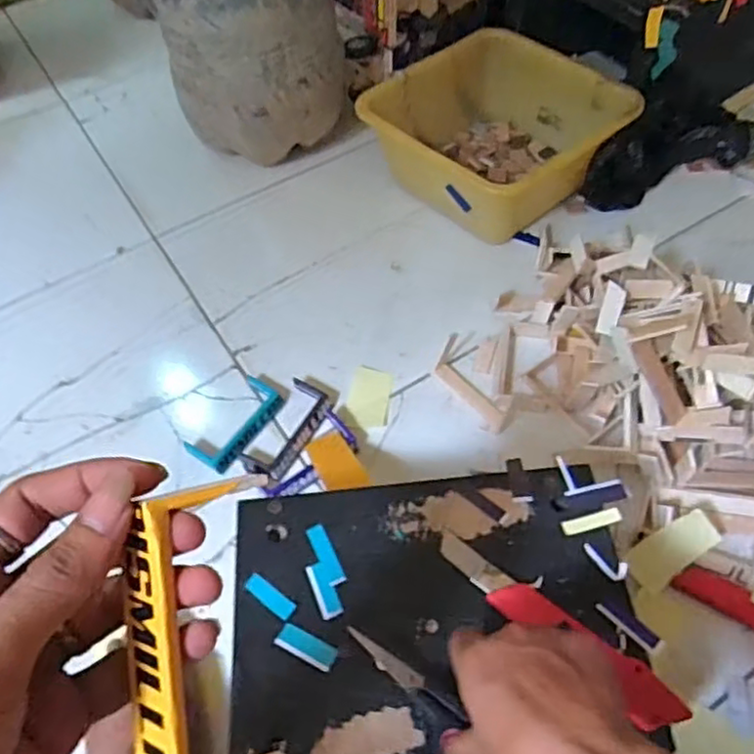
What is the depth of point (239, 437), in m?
0.715
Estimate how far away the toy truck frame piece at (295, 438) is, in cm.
71.1
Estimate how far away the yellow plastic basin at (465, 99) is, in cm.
89.0
